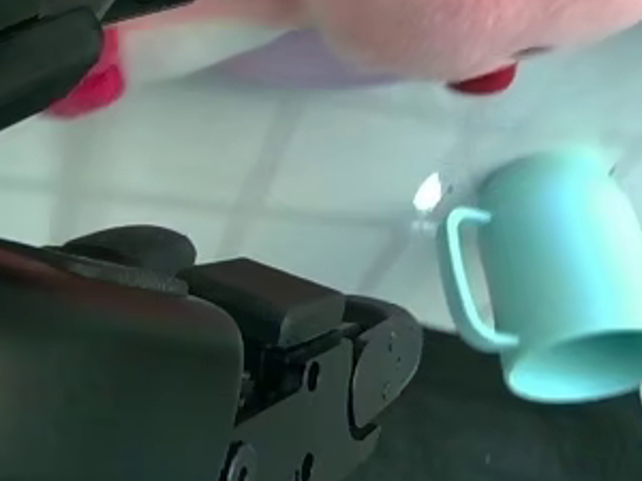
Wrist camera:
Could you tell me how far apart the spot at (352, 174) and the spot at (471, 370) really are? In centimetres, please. Approximately 56.9 cm
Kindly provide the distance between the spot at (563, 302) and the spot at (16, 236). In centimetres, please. Approximately 26.8 cm
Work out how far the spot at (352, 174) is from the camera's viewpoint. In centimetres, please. Approximately 41.0 cm
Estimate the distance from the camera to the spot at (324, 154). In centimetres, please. Approximately 39.4 cm
